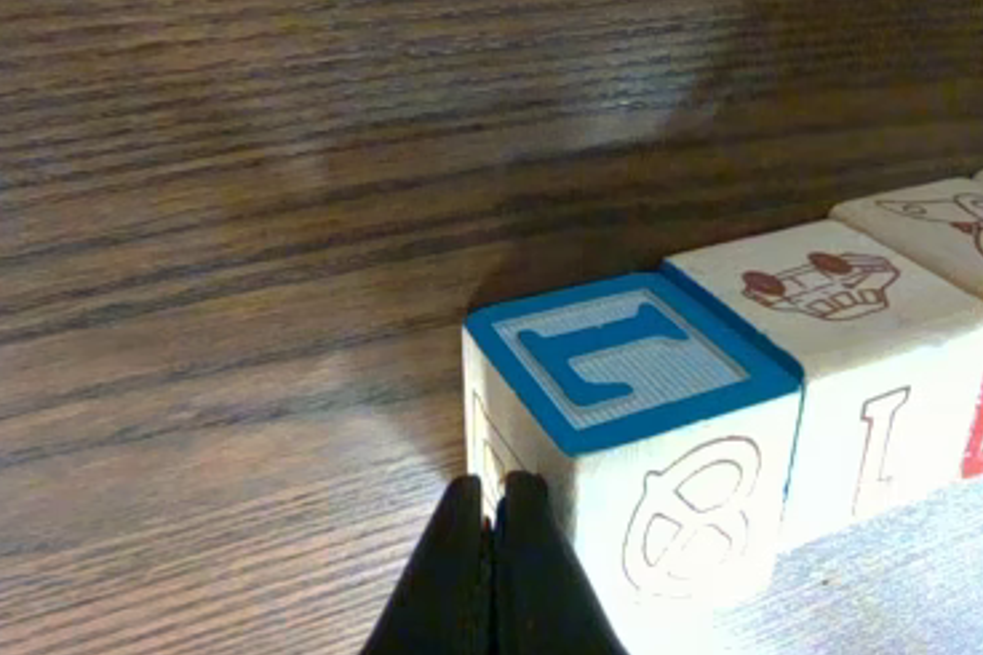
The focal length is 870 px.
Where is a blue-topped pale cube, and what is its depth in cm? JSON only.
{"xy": [626, 399], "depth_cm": 9.4}
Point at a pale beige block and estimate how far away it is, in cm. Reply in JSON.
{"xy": [869, 319], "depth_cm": 10.5}
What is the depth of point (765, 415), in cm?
9.5
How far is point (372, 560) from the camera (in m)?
0.121
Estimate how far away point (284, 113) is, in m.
0.093
